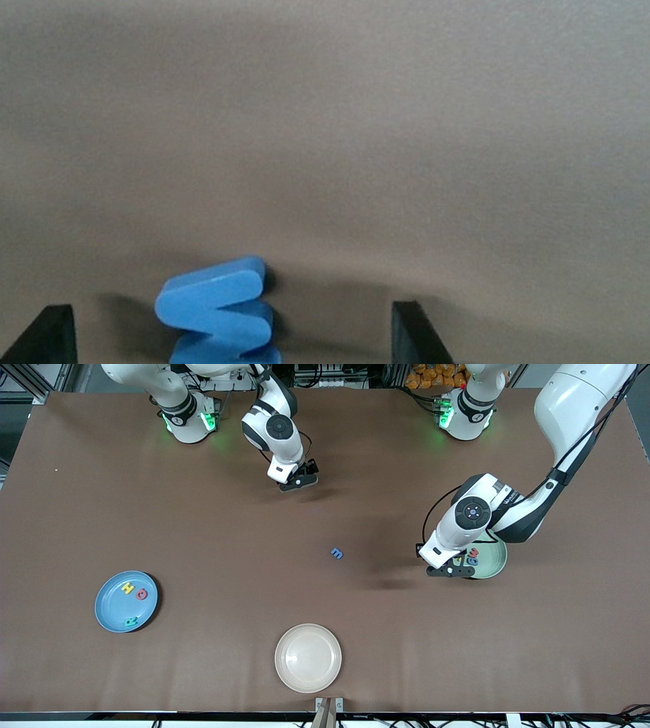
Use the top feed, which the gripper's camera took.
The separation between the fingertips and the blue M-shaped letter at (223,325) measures 14 millimeters.
